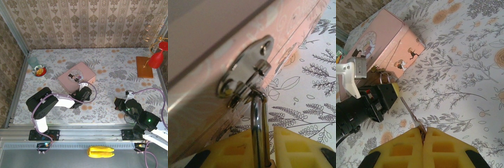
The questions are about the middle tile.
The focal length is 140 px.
Prompt: Side offset from my fingertips to the pink tin at <191, 70>? Reply in plain English.
Response: Best guess: 23 millimetres to the left.

Prompt: Depth reading at the pink tin at <191, 70>? Reply in plain English.
Response: Roughly 41 millimetres from the viewpoint.

